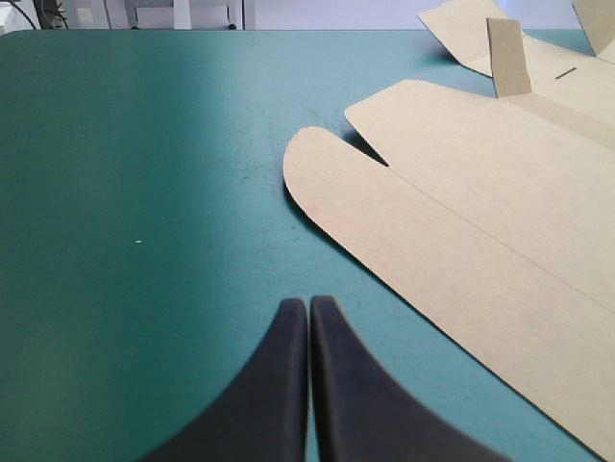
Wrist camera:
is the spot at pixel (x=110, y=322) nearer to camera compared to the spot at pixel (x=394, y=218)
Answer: yes
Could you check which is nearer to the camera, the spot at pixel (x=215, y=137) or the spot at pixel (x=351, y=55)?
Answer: The nearer one is the spot at pixel (x=215, y=137).
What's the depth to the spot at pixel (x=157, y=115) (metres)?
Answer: The depth is 0.504 m.
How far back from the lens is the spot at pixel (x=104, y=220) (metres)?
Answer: Maybe 0.383 m.
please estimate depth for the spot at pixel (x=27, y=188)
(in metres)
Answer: I'd say 0.407 m.
